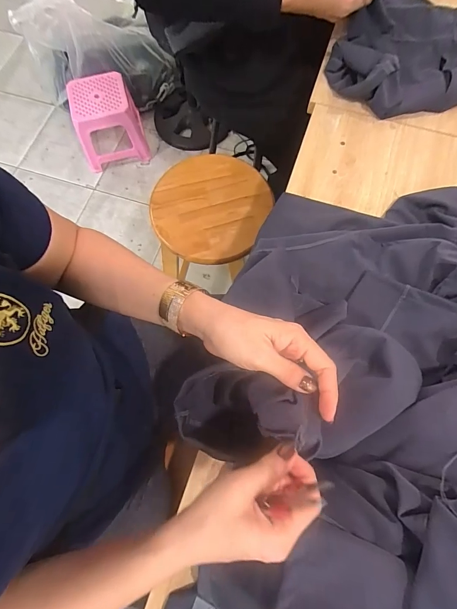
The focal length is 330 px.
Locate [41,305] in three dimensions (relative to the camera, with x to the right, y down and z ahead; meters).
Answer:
(-0.132, 0.001, 0.235)

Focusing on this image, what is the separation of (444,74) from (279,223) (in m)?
0.44

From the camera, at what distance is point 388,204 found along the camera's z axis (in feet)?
1.87

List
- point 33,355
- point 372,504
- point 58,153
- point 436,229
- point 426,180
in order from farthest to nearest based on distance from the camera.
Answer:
point 58,153, point 426,180, point 436,229, point 372,504, point 33,355

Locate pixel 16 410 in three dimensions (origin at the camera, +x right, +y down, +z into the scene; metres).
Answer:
(-0.136, 0.068, 0.215)

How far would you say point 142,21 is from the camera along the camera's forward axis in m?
1.32

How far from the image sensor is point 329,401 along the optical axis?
10.73 inches

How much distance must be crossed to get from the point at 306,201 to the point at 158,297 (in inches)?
13.95

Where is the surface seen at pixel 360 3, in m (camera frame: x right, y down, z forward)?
(0.228, -0.520, 0.575)

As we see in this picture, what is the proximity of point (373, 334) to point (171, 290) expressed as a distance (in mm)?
249

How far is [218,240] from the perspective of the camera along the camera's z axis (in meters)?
0.73

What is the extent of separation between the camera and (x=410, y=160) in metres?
0.60

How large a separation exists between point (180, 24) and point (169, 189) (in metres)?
0.32

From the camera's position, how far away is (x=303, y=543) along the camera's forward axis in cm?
30.7

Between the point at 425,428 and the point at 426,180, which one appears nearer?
the point at 425,428

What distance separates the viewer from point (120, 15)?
1457mm

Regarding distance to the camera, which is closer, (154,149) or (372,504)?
(372,504)

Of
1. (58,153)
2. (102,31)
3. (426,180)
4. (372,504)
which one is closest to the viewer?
(372,504)

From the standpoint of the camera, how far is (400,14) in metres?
0.63

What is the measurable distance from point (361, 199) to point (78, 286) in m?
0.47

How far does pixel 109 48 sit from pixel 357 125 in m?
1.17

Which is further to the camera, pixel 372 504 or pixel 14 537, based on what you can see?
pixel 372 504

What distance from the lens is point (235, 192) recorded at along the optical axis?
77.4 cm
